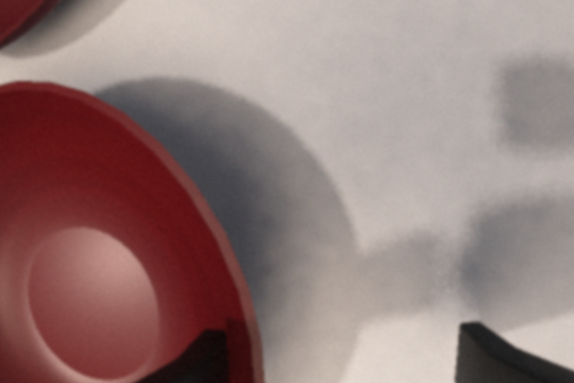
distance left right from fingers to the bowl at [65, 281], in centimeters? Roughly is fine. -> left 12 centimeters
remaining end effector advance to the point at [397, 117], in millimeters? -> 34 millimeters
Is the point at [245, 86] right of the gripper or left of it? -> left
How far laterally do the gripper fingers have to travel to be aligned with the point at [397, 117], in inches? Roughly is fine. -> right 1 inch
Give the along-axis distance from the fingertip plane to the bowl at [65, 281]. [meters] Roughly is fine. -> 0.03 meters
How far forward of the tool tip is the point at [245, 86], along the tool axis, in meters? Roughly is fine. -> 0.04 meters
